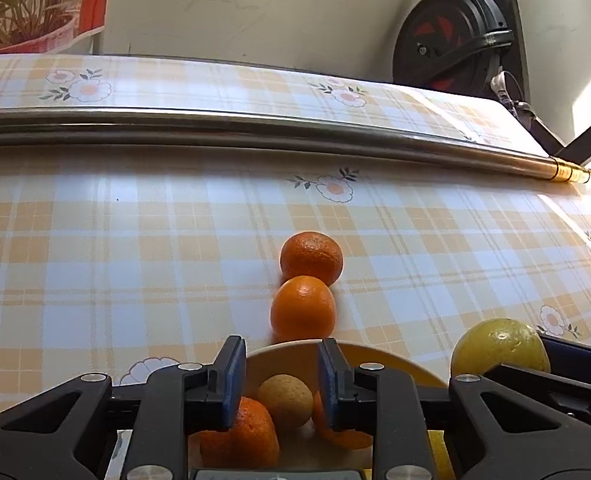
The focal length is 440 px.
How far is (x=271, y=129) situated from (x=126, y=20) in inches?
44.80

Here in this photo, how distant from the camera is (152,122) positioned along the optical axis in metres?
0.294

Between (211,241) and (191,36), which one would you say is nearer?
(211,241)

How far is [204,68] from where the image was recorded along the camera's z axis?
16.54 inches

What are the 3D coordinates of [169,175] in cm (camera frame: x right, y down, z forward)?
(-8.8, -4.5, 29.8)

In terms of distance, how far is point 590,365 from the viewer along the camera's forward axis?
167 mm

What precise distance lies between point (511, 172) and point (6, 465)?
1.673 feet

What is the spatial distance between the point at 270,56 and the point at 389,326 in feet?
4.543

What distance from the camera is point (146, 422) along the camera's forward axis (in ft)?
0.243

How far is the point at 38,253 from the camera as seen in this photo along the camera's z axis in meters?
0.224

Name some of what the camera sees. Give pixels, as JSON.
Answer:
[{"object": "yellow bowl", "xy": [395, 366]}]

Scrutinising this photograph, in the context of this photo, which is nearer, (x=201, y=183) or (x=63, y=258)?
(x=63, y=258)

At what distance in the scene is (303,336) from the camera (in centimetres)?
22.6

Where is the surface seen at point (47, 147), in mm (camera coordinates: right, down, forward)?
(-179, -68, 277)

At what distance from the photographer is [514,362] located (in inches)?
6.24

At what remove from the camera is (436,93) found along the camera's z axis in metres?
0.566

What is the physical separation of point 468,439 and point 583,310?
36.2 cm

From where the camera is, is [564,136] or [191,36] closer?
[564,136]
